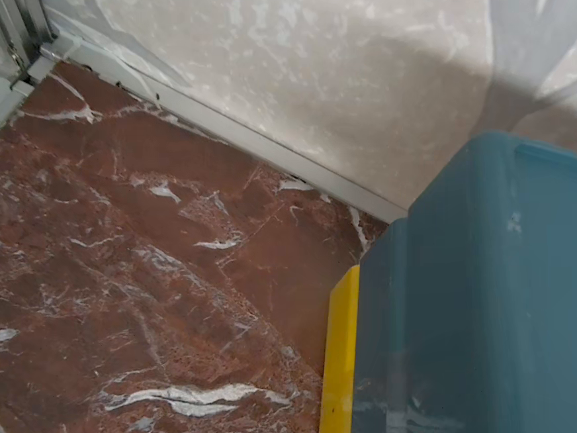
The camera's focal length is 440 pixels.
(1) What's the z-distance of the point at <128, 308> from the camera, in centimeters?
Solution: 34 centimeters
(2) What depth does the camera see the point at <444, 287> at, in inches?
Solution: 7 inches
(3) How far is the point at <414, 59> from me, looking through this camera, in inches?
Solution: 12 inches
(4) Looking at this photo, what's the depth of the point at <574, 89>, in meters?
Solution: 0.27 meters
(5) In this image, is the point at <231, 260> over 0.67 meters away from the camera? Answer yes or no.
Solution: no
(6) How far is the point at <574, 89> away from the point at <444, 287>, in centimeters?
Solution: 19 centimeters
